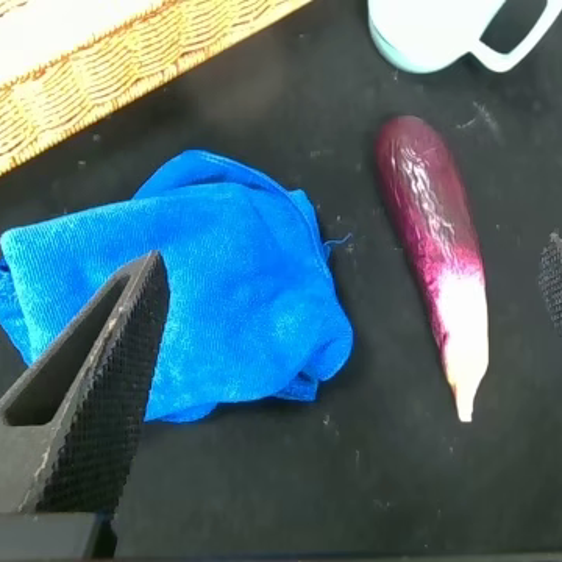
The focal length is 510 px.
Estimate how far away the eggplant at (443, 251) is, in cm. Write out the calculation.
True size: about 14.9 cm
Opposite edges: (397, 117), (485, 371)
Size in the image = sqrt((485 - 397)^2 + (371 - 117)^2) = 269 px
Distance from the camera = focal length * true size / size in the image = 510 * 14.9 / 269 = 28.2 cm
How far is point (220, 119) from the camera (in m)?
0.302
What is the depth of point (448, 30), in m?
0.297
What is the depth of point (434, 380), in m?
0.286
